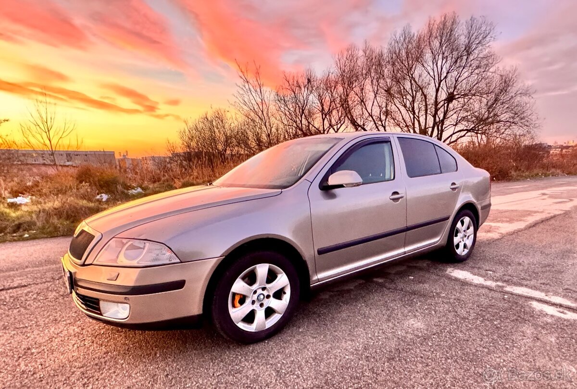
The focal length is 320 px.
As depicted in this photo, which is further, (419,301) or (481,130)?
(481,130)

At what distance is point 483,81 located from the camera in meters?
23.3

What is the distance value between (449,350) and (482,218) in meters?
2.75

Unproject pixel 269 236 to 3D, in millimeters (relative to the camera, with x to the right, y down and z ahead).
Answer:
(-136, 311, 2336)

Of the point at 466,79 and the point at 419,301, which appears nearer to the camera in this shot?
the point at 419,301

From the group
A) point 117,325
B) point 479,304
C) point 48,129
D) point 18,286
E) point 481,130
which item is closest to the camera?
point 117,325

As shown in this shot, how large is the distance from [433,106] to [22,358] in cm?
2726

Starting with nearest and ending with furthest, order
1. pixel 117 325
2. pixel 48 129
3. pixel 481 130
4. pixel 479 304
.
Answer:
pixel 117 325 → pixel 479 304 → pixel 48 129 → pixel 481 130

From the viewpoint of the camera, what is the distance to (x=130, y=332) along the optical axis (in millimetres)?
2557

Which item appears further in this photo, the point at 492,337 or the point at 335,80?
the point at 335,80

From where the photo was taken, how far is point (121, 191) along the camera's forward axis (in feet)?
32.6

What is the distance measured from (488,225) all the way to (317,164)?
4822mm

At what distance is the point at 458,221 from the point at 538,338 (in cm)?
182

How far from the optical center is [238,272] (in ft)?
7.28

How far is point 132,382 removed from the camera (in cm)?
196

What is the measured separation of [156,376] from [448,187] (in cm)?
349

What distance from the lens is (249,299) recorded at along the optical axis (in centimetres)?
230

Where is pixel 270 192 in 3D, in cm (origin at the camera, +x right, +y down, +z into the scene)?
(-15, -2, 258)

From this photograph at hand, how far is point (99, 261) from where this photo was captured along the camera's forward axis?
2102 mm

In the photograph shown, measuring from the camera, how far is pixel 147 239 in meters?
2.05

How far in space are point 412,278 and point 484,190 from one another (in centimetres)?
180

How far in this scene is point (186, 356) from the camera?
2.22 m

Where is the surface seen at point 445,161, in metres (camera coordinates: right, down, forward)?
(1.96, -0.41, 3.96)
